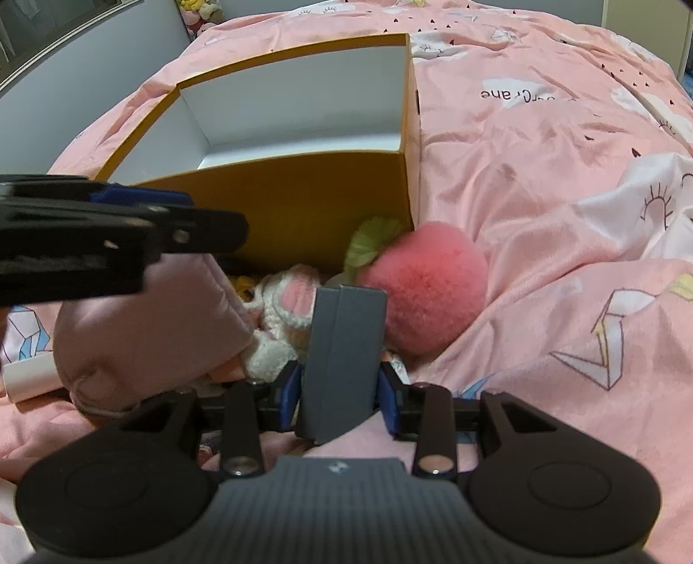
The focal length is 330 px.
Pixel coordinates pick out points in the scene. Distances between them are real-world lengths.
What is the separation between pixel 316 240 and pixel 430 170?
14.8cm

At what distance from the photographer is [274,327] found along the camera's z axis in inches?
8.63

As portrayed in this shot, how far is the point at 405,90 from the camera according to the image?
192 mm

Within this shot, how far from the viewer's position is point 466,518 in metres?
0.041

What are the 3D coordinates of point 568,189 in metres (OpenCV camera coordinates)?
(0.189, -0.080, 0.228)

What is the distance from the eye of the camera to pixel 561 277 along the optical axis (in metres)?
0.171

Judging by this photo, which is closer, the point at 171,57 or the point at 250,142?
the point at 250,142

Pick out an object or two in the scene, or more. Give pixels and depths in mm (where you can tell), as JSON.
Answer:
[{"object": "bed", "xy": [544, 214]}, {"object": "pink plush ball", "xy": [429, 294], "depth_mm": 181}, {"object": "orange carton", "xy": [301, 205], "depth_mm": 205}]

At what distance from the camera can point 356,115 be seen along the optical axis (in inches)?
14.23

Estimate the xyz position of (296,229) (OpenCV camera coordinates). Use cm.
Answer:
(-3.4, -3.6, 22.5)

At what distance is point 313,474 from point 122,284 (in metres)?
0.070

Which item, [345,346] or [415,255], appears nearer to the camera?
[345,346]

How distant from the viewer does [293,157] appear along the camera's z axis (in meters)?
0.172

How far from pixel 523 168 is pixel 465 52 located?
0.450 metres

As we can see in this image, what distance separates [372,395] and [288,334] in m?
0.098

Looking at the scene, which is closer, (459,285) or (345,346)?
(345,346)

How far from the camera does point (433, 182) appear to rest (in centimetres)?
29.3

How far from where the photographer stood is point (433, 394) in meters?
0.089
